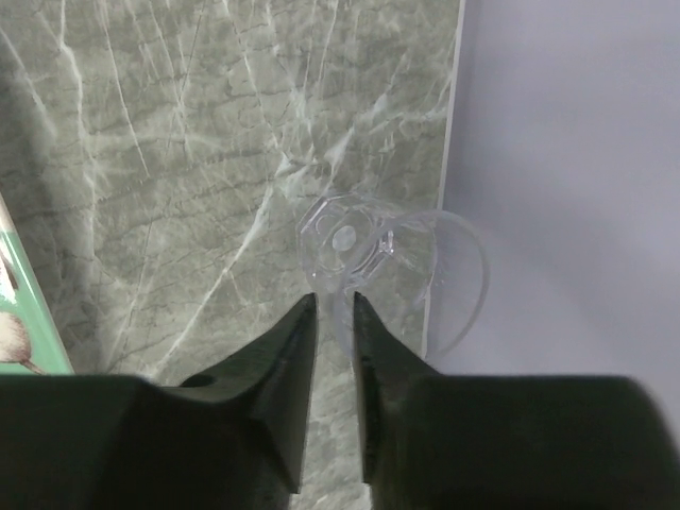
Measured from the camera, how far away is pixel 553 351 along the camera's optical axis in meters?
0.211

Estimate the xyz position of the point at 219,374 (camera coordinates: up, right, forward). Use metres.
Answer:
(-0.023, -0.024, 0.079)

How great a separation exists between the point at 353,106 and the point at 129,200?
10.3 centimetres

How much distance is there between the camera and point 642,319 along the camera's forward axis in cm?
17.0

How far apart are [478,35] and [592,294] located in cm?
13.5

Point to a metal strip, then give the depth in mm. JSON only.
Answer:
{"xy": [444, 159], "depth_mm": 220}

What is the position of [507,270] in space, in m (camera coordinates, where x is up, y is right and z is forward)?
(-0.010, 0.088, 0.232)

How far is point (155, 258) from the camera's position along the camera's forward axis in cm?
17.4

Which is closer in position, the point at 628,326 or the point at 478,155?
the point at 628,326

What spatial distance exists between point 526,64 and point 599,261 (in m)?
0.101

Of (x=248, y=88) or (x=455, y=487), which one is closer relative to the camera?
(x=455, y=487)

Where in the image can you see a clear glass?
[345, 239]

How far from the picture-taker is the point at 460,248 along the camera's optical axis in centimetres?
24.3

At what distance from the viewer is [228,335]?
201mm

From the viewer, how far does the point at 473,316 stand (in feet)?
0.836

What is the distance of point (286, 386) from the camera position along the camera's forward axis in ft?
0.259

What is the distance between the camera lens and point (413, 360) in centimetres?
8.7

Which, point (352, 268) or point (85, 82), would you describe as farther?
point (352, 268)

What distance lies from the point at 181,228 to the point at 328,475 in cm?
18.4
